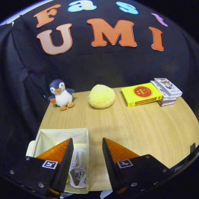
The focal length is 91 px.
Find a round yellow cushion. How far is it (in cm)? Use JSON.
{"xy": [101, 96], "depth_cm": 49.0}
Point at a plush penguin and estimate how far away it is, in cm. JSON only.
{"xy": [61, 95], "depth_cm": 55.3}
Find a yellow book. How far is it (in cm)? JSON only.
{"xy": [141, 94], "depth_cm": 51.3}
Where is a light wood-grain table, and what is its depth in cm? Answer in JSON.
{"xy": [136, 127], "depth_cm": 40.2}
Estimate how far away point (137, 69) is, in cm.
61.6
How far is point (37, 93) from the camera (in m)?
0.868
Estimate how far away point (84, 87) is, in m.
0.819
